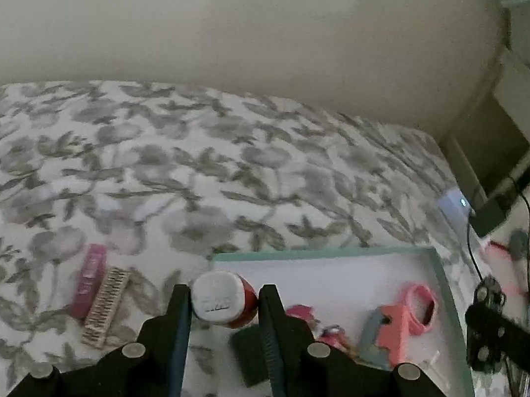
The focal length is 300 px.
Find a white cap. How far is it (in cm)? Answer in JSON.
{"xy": [218, 303], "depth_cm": 10.9}
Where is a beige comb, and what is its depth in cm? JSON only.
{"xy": [107, 307], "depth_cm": 25.5}
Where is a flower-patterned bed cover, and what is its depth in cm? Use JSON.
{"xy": [75, 174], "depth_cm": 34.6}
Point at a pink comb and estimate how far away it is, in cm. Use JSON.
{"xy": [92, 287], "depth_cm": 26.7}
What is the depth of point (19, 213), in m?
0.305
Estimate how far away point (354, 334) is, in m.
0.280
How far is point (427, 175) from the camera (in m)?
0.455
